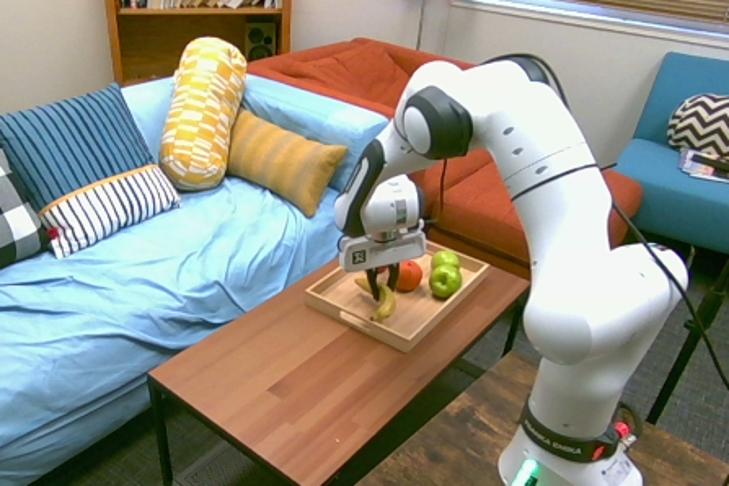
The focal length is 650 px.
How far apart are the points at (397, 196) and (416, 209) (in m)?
0.048
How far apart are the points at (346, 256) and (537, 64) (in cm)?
60.9
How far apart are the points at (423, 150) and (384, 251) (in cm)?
39.1
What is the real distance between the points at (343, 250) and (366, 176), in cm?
27.5
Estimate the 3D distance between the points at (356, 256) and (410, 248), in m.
0.128
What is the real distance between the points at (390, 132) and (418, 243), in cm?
39.6
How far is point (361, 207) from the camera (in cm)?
121.6
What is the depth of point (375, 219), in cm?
125.2
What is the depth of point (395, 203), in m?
1.258
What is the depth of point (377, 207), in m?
1.250
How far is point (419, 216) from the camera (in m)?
1.284
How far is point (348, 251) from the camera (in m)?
1.416
